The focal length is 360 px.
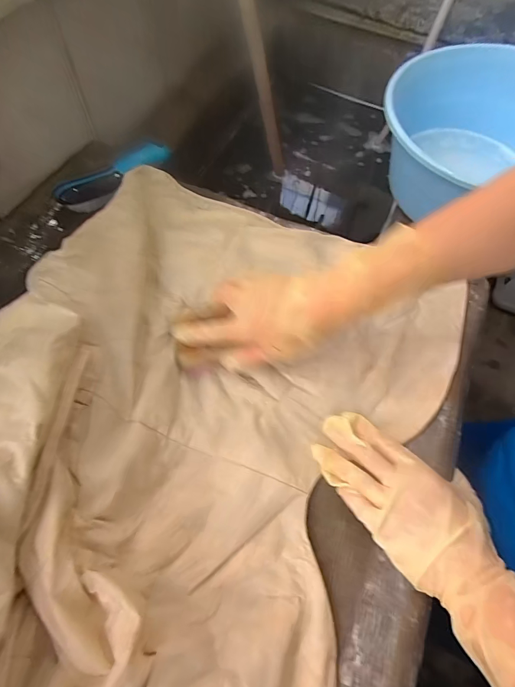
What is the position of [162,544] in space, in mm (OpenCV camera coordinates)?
(-84, 178, 319)

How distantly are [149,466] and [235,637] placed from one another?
156mm

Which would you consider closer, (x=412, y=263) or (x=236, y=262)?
(x=412, y=263)

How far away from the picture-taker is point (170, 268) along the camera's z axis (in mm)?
434

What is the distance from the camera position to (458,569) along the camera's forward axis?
0.28 m

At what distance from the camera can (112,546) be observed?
0.993 feet

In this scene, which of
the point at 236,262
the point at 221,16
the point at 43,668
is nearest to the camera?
the point at 43,668

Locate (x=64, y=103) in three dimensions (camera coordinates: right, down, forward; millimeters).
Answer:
(-260, -322, 484)

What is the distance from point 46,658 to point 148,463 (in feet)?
0.51

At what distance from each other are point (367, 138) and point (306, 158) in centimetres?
17.7

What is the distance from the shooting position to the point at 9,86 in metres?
0.39

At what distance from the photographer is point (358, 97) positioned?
3.000 feet

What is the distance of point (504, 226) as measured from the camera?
0.27 m

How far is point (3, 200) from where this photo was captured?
17.67 inches

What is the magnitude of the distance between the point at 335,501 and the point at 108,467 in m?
0.22

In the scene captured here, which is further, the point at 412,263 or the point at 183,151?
the point at 183,151

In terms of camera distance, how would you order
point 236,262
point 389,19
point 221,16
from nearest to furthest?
1. point 236,262
2. point 221,16
3. point 389,19

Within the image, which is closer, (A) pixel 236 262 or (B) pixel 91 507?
(B) pixel 91 507

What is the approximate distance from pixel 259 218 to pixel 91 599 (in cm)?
45.6

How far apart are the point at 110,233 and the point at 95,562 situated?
33.8 cm

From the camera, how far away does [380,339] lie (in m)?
0.41

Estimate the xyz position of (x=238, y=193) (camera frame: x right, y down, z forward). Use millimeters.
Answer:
(-42, -327, 787)

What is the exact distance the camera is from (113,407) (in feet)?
1.15
